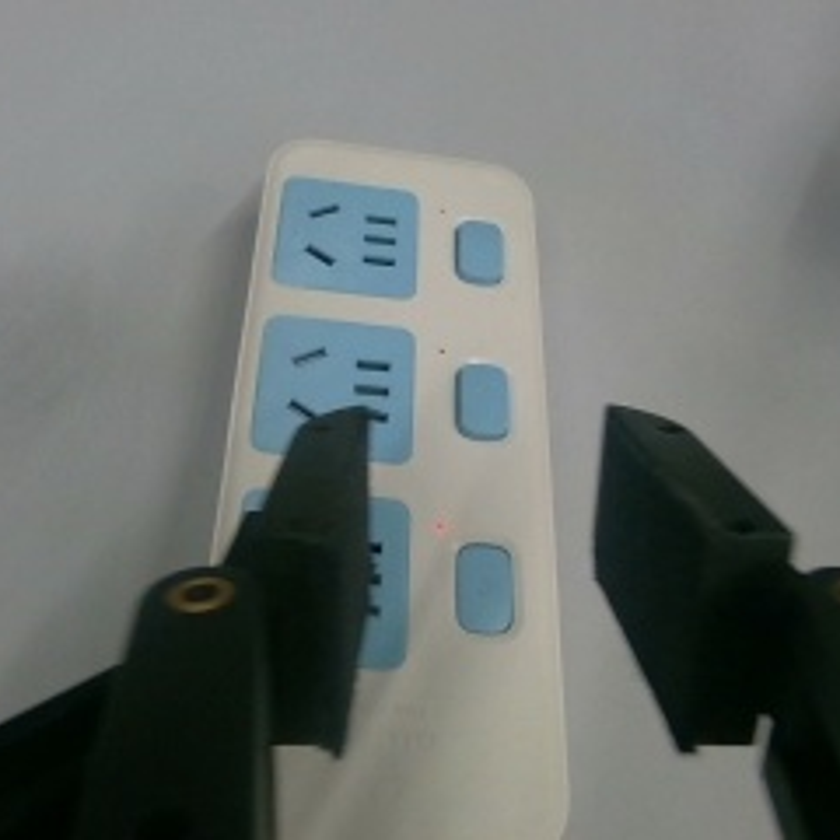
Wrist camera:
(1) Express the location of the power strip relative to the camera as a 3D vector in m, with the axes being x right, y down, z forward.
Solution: [-0.004, -0.027, 0.178]
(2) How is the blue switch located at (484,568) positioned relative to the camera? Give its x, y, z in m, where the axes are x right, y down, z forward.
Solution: [0.015, 0.030, 0.153]
